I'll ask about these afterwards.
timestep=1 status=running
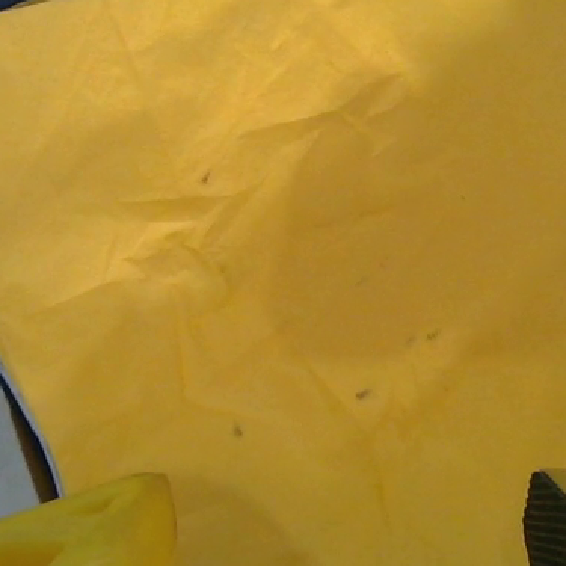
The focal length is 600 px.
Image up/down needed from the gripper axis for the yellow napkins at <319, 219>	Up
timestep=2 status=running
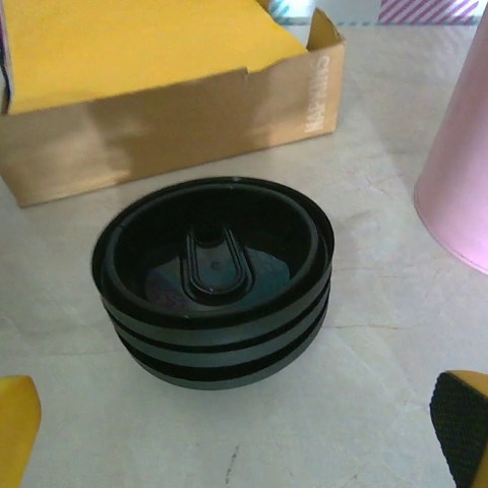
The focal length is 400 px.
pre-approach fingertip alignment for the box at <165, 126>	Left 3.8 centimeters / up 3.4 centimeters
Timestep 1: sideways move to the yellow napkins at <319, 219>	Left 0.8 centimeters
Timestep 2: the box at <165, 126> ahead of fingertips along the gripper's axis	16.0 centimeters
